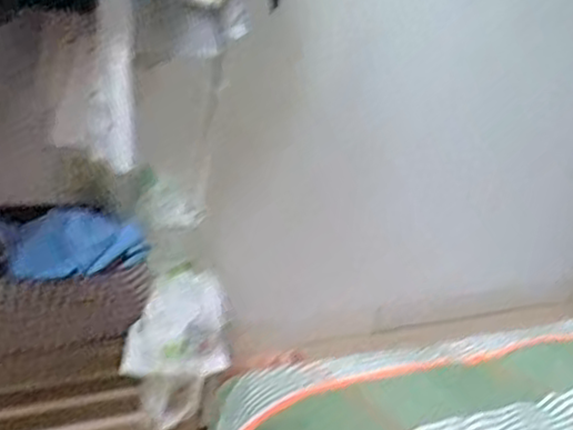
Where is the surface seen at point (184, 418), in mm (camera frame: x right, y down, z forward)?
(-217, 433, 1644)

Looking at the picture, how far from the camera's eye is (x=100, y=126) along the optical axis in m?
1.31

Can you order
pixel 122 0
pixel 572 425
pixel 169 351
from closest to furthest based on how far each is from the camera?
pixel 572 425, pixel 122 0, pixel 169 351

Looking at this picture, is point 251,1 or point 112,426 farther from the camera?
point 112,426

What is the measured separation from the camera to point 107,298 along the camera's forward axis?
4.837 feet

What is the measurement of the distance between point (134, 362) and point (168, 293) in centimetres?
15.3

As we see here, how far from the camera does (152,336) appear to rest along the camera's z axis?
156.7cm

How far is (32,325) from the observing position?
1429 millimetres

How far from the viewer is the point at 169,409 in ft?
5.35

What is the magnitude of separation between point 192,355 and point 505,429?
33.70 inches

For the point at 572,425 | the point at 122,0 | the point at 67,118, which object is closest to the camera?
the point at 572,425

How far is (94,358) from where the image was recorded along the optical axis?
4.981 ft

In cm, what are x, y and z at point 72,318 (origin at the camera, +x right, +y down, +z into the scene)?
(-39.7, 19.2, 144.1)

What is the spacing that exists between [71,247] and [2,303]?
157mm

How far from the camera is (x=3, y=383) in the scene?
1.49 meters

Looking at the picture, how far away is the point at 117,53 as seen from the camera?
1.26m

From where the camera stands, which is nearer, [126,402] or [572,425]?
[572,425]

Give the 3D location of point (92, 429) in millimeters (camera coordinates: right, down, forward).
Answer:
(-401, 444, 1595)

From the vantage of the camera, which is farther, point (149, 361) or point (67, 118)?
point (149, 361)

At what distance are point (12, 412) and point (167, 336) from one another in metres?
0.33

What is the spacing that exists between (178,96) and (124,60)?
0.25 m

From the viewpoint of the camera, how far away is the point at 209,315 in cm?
165.7

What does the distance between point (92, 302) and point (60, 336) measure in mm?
103
